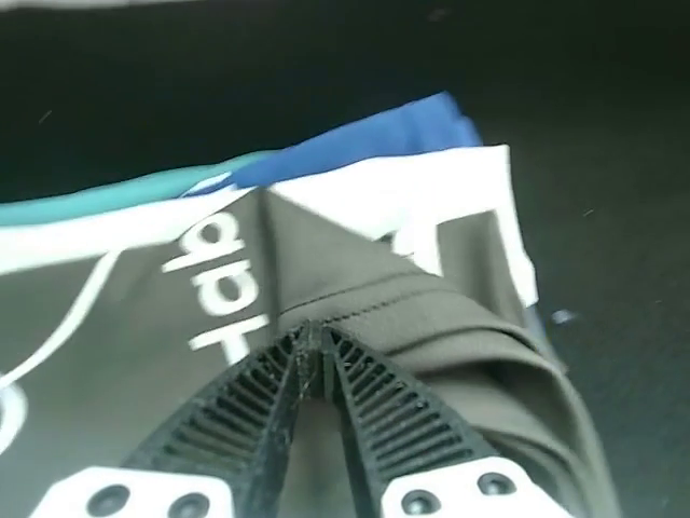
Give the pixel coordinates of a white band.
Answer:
(430, 194)

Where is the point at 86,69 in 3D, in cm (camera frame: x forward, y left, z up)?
(22.6, 11.6, 8.4)

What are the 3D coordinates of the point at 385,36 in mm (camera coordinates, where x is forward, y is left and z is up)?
(248, -23, 109)

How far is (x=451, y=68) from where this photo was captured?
0.807ft

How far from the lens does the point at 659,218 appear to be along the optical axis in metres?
0.232

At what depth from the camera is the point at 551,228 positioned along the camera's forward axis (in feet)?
0.737

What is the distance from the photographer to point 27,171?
209 millimetres

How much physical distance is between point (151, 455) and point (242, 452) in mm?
15

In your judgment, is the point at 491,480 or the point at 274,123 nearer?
the point at 491,480

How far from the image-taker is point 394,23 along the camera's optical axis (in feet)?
0.824

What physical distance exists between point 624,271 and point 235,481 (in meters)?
0.205

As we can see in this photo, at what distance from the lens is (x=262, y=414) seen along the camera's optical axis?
0.097m

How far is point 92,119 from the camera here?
21.9 centimetres

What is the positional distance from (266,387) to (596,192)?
19.6 cm

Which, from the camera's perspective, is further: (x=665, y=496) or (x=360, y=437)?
(x=665, y=496)

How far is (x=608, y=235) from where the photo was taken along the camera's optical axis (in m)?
0.227

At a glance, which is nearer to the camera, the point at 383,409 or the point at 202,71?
the point at 383,409
